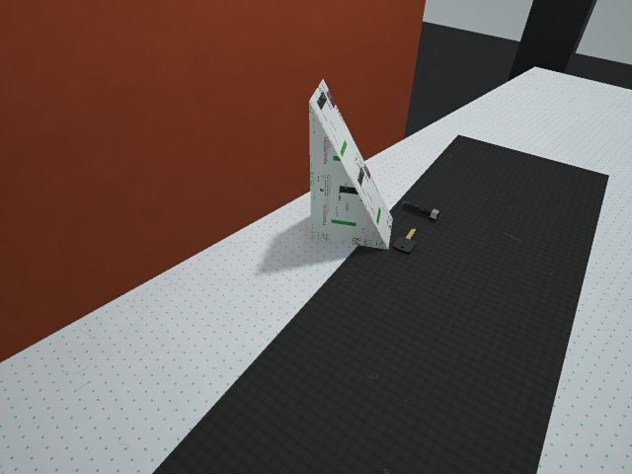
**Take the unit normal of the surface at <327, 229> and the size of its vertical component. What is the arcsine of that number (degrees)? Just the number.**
0

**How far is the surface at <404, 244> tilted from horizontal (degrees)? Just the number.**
1

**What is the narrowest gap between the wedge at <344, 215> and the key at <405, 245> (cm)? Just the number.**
0.5

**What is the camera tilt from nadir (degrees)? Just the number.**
49

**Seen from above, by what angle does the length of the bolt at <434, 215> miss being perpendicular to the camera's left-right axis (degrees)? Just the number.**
56

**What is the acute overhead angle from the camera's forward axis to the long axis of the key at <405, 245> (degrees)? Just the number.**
33

